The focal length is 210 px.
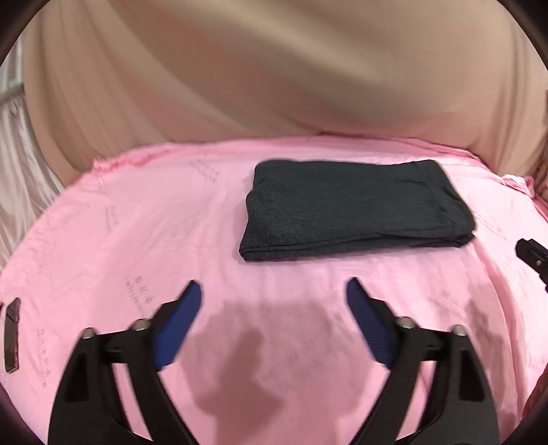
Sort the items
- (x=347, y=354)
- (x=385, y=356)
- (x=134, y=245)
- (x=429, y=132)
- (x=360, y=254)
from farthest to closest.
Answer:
(x=429, y=132), (x=134, y=245), (x=360, y=254), (x=347, y=354), (x=385, y=356)

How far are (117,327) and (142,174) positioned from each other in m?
0.391

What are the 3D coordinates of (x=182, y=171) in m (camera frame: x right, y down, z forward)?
(-0.191, -0.113, 0.415)

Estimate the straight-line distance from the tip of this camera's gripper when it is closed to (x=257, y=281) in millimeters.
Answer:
84

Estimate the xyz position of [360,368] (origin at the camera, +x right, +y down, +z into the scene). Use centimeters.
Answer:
(7.4, 11.9, 13.3)

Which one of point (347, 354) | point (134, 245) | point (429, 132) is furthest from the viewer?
point (429, 132)

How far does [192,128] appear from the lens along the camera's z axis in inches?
16.51

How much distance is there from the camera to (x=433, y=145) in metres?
0.374

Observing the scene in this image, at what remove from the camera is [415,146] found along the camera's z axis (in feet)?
1.272

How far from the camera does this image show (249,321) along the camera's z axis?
6.93 inches

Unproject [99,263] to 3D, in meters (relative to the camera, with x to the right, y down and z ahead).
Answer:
(-0.258, 0.058, 0.236)

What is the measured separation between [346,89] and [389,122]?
0.419 feet

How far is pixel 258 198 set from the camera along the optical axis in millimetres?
267

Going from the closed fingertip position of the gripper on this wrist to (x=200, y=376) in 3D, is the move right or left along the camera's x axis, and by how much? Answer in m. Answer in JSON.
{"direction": "left", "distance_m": 0.059}

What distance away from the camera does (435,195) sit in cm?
23.2

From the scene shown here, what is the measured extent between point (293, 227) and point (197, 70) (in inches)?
13.06

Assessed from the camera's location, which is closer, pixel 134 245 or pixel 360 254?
pixel 360 254

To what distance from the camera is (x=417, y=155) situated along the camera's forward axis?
1.237ft

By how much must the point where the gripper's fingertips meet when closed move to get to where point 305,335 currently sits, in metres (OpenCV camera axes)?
(0.029, 0.061, 0.031)

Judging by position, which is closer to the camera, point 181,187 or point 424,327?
point 424,327

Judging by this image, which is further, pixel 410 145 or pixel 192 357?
pixel 410 145

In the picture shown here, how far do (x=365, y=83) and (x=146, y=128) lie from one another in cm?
49.8

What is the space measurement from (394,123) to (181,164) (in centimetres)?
47.8

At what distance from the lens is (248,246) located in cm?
23.0

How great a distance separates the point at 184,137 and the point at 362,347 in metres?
0.520

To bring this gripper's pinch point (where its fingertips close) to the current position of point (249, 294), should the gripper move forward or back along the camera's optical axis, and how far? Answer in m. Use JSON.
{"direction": "forward", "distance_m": 0.067}

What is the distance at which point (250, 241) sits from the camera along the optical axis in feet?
0.764
